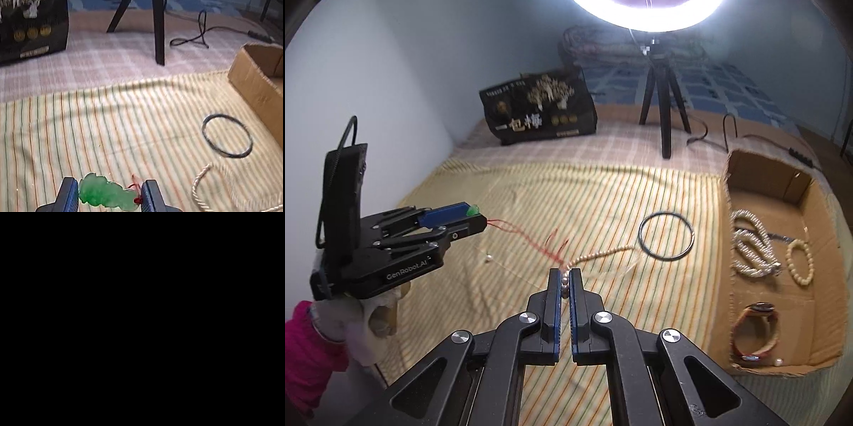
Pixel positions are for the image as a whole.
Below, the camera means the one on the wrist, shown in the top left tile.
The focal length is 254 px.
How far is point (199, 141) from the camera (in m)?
0.279
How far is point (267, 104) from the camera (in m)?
0.288
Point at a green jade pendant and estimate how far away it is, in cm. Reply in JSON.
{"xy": [105, 197], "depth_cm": 11.9}
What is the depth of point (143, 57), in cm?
40.2
